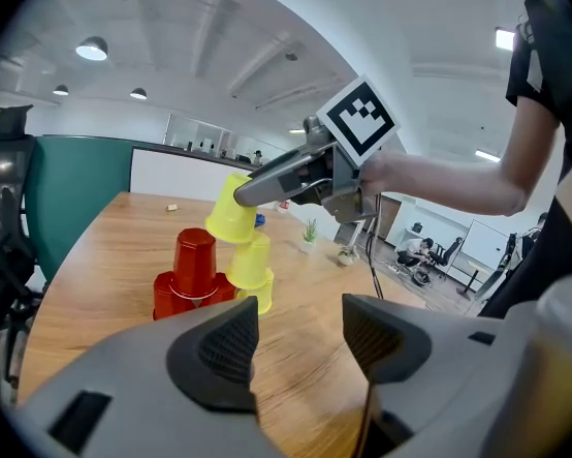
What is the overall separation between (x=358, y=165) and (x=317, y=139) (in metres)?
0.05

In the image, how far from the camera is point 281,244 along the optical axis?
60.2cm

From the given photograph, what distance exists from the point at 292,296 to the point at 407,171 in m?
0.34

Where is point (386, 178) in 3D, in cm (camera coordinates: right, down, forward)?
(12.9, -6.5, 17.1)

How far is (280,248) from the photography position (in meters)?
0.56

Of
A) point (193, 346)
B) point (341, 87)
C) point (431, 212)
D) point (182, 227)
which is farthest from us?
point (431, 212)

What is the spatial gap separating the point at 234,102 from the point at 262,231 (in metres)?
5.86

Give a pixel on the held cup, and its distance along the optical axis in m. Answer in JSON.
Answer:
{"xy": [233, 213], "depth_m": 0.179}

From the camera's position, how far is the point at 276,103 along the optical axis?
4.18 meters

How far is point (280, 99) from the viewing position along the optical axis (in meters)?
3.85

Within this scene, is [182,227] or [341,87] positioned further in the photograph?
[341,87]

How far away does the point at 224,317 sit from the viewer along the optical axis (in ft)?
0.21

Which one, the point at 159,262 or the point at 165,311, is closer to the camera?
the point at 165,311

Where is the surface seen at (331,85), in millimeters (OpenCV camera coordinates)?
(987, -3261, 2641)

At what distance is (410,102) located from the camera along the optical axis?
163.2cm

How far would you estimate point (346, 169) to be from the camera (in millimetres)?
138

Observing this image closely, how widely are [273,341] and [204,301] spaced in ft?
0.43

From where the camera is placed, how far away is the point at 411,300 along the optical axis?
45.3 centimetres
